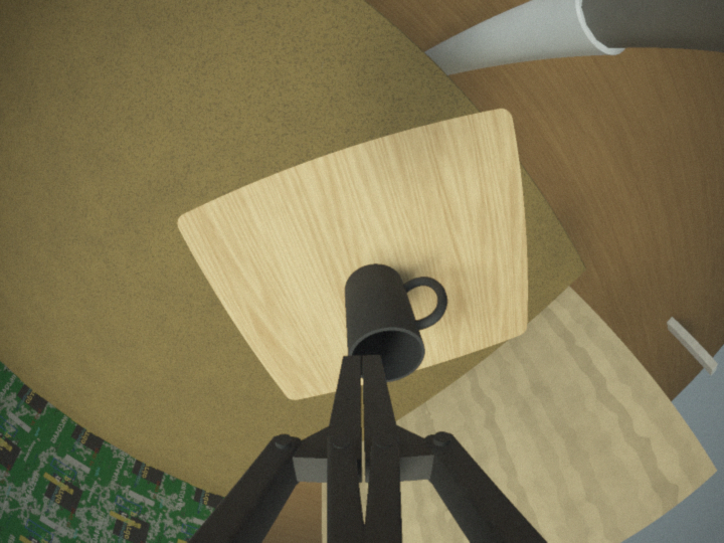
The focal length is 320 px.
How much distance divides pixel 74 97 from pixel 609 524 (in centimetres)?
97.9

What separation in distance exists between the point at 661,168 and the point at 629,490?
1.464m

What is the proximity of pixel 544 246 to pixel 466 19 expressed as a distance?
0.848 meters

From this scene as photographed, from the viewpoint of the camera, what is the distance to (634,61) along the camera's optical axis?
758 mm

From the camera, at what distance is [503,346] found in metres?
0.767

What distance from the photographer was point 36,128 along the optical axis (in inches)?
8.46

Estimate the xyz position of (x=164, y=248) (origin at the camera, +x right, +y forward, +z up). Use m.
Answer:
(-0.225, 0.315, 0.026)

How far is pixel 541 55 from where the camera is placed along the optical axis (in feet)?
1.050

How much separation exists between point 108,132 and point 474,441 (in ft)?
2.881

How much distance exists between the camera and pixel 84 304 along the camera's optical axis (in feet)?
1.121

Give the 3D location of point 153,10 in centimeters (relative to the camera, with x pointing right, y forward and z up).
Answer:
(-20.2, 18.7, 25.3)

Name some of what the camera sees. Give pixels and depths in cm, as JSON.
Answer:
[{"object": "mug", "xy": [388, 311], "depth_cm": 27.0}]

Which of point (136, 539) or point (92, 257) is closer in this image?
point (92, 257)

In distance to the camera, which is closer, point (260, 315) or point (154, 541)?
point (260, 315)

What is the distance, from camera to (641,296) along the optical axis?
1371 mm

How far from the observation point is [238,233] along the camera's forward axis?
315mm

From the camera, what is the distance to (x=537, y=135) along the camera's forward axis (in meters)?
0.932

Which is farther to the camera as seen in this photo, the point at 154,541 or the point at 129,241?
the point at 154,541
